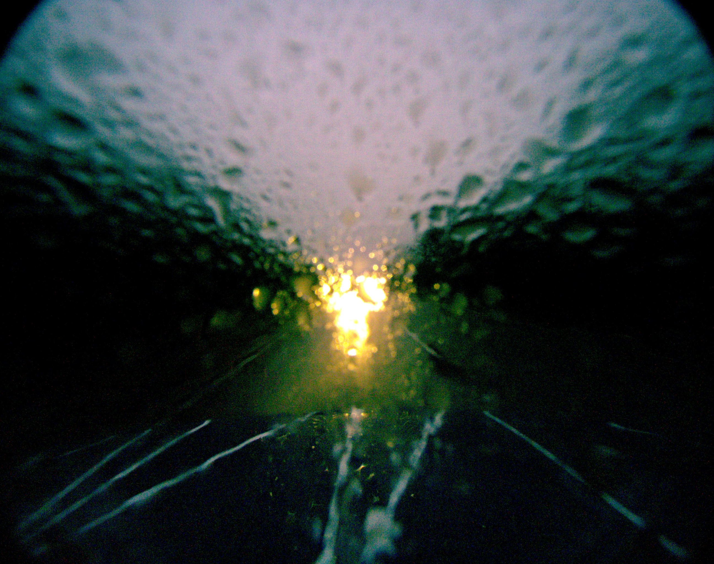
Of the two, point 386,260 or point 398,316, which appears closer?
point 398,316

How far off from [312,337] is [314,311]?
7.78m

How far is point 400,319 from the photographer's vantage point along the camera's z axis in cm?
1114

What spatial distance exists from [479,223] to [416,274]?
21.2m

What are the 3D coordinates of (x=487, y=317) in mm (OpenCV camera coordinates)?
(5476, 1395, 10601)

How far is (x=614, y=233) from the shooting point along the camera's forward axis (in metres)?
9.79

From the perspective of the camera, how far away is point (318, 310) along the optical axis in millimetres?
16298

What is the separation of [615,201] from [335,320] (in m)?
14.0

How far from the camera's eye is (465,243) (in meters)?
23.8

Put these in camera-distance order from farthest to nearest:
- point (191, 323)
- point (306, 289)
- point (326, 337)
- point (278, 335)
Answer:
point (306, 289)
point (191, 323)
point (278, 335)
point (326, 337)

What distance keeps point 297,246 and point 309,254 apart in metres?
2.74

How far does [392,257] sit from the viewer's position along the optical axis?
66.0 metres

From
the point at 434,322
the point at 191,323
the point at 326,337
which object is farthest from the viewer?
the point at 191,323

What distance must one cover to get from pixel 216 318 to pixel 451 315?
11512 mm

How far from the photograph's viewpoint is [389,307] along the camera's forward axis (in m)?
16.2

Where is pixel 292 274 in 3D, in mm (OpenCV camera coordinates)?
(-8246, -1227, 31619)

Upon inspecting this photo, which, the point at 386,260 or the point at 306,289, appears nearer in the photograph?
the point at 306,289

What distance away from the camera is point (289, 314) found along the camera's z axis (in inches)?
538

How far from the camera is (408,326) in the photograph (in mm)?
9184

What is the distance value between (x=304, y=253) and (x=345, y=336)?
147 ft

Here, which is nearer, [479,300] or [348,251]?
[348,251]

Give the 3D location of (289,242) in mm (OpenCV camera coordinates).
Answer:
(-12931, -7962, 46840)

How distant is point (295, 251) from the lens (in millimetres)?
45557
